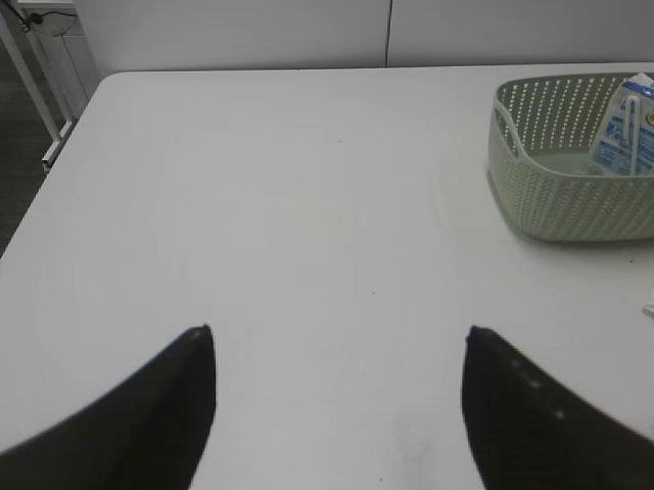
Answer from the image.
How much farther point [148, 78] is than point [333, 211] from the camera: 17.1cm.
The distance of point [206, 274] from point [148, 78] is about 35.9cm.
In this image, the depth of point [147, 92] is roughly 65.1cm.
